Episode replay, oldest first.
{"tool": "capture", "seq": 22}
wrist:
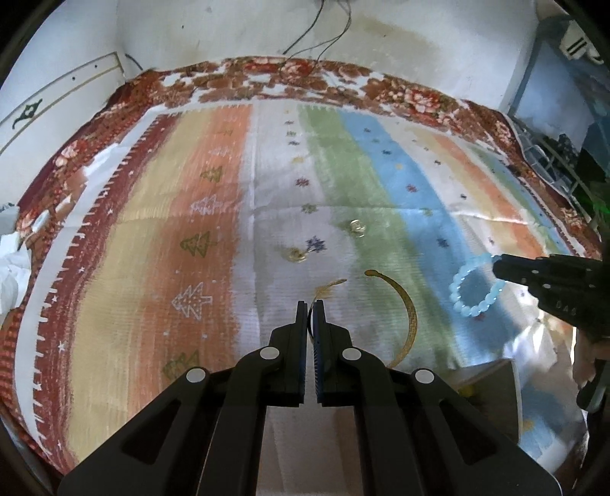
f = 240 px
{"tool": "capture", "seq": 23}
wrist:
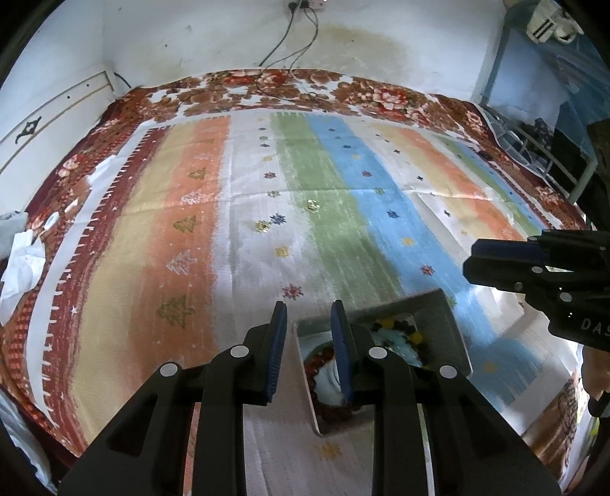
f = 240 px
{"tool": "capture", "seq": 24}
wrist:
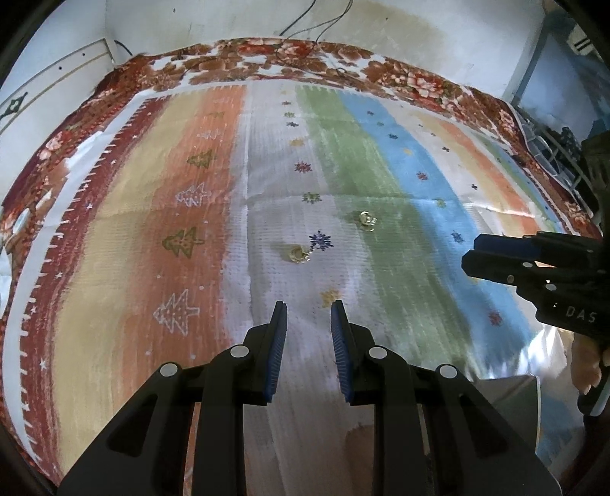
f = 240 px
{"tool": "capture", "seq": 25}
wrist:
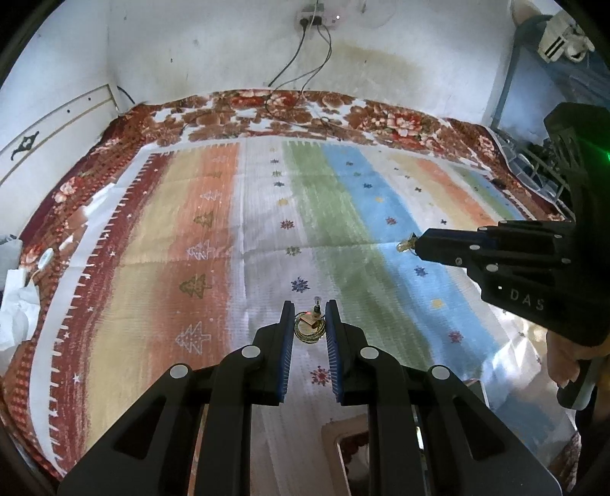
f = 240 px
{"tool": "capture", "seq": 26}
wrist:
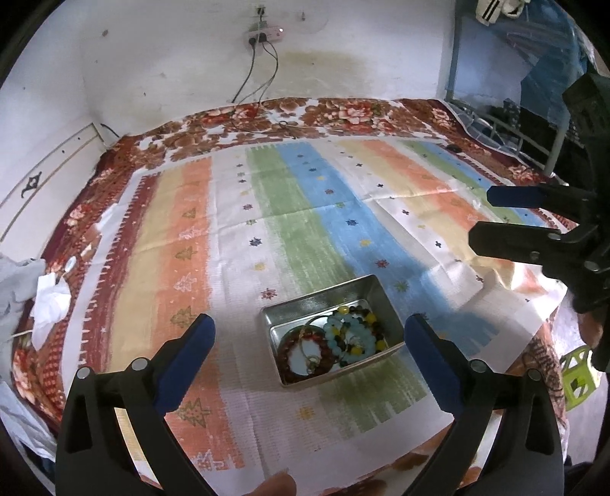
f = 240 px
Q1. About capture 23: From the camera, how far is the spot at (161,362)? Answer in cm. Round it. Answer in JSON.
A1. {"answer_cm": 18}

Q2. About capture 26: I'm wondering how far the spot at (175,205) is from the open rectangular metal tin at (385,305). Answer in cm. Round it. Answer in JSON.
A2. {"answer_cm": 52}

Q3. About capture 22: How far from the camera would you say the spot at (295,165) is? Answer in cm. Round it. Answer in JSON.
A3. {"answer_cm": 36}

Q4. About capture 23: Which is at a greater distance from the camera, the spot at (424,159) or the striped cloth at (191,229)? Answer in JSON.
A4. {"answer": "spot at (424,159)"}

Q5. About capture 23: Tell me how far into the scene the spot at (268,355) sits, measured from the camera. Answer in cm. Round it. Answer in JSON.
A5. {"answer_cm": 8}

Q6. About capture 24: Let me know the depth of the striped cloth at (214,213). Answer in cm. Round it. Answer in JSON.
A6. {"answer_cm": 23}

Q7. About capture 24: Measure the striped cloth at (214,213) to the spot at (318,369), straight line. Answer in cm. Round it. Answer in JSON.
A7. {"answer_cm": 18}

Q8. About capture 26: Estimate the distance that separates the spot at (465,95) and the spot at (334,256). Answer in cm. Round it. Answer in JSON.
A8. {"answer_cm": 167}

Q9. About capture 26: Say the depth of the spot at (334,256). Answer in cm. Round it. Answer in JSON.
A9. {"answer_cm": 40}

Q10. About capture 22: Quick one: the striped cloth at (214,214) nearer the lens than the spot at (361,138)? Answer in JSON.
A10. {"answer": true}

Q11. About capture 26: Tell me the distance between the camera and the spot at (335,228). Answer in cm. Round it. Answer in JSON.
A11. {"answer_cm": 45}

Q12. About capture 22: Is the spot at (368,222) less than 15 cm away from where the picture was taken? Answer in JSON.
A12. {"answer": false}

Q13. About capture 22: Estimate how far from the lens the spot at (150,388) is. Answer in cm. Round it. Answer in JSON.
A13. {"answer_cm": 14}

